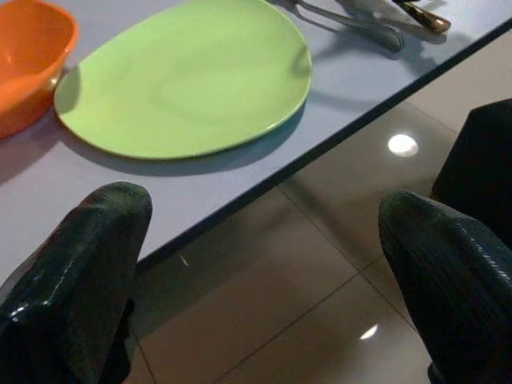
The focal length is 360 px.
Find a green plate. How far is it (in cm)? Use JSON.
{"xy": [207, 75], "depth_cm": 31.6}
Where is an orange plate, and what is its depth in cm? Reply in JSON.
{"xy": [9, 52], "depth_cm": 35.7}
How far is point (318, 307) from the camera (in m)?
0.823
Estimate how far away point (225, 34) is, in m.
0.347
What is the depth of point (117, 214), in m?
0.079
